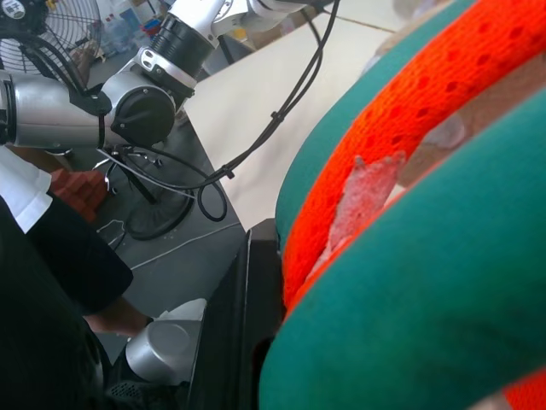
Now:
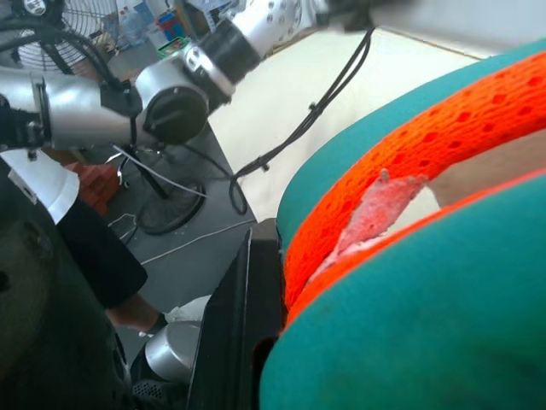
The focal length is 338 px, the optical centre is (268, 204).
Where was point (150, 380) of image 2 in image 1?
[129, 381]
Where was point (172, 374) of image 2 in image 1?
[153, 374]
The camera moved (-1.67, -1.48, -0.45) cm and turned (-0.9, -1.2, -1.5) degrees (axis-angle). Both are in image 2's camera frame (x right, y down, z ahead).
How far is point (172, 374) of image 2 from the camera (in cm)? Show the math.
Same point in image 1: (153, 374)
Lens distortion: small
Corrected for the turn = (153, 374) rotated by (0.9, 1.2, 1.5) degrees = (157, 363)
Disparity in x = 157 - 172 = -15 px
Pixels from centre = 157 - 268 = -111 px
Depth = (focal length * move right - pixels from centre * move ahead) / disparity = (338 * (-1.67) - (-111) * (-0.45)) / (-15) = (-564.46 - 49.95) / (-15) = -614.41 / (-15) = 41.0 cm
